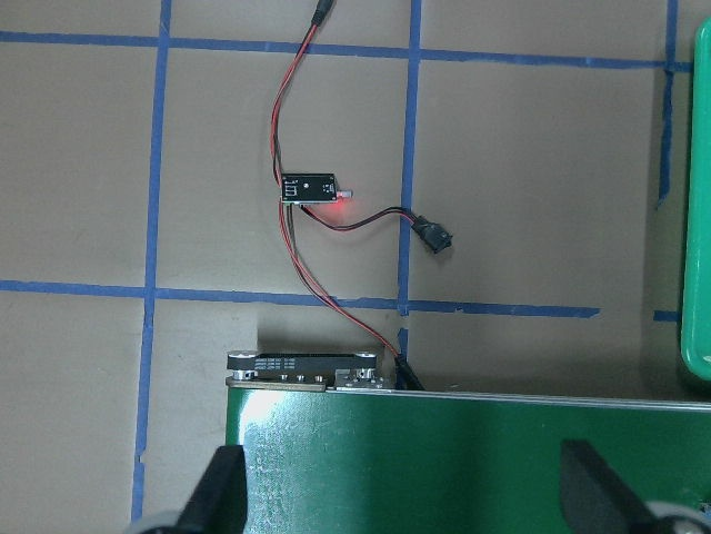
How far into the scene is the spot at pixel (654, 58), counting from the camera? Give it in mm.
493 millimeters
Estimate the distance between the camera and the spot at pixel (580, 205). Give it in mm.
491 millimeters
How far into the scene is the spot at pixel (423, 447), counting from the camera? Give it in mm.
410 millimeters
Estimate depth: the spot at pixel (316, 394). Give it in mm.
412 millimeters
The spot at pixel (341, 224) is how far from the camera? Give it in mm.
491 millimeters
Tell me: the spot at pixel (254, 189) or the spot at pixel (318, 437), which is nearer the camera?
The spot at pixel (318, 437)
Estimate the distance that separates the spot at pixel (423, 447) and the spot at pixel (580, 205). Give it in mm.
270 millimeters
